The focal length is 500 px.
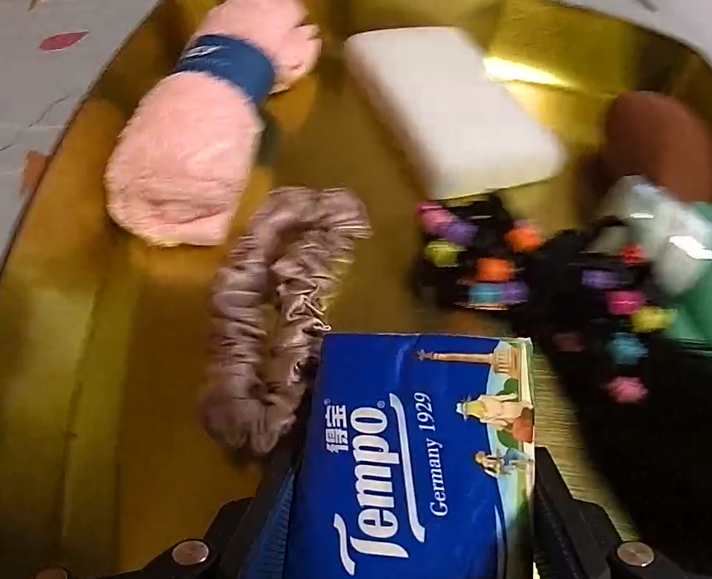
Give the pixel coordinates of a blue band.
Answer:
[229,65]

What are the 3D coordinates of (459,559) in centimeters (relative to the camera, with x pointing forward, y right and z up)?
(8.6, 2.0, -5.4)

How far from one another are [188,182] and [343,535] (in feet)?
0.372

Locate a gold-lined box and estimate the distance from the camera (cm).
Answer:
(46, 287), 12.2 cm

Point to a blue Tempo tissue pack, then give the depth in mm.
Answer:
(413, 479), 97 mm

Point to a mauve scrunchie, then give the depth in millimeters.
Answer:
(278,311), 145 millimeters

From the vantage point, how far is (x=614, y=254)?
0.133 m

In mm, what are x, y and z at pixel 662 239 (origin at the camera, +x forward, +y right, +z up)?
(140, 100, 18)

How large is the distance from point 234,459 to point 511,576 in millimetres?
82

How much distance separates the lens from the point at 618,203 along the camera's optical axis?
150 millimetres

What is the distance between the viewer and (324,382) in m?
0.113

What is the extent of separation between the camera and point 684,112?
168 mm

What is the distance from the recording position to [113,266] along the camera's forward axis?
0.532 feet

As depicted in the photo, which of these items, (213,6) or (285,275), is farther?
(213,6)

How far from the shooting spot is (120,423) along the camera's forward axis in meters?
0.135

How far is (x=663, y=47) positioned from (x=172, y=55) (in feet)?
0.819

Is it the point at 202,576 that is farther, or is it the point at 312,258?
the point at 312,258

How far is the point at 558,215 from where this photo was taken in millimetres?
189

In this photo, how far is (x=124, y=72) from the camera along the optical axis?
160mm

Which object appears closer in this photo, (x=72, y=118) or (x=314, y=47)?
(x=72, y=118)

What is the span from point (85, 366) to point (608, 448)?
0.169 metres
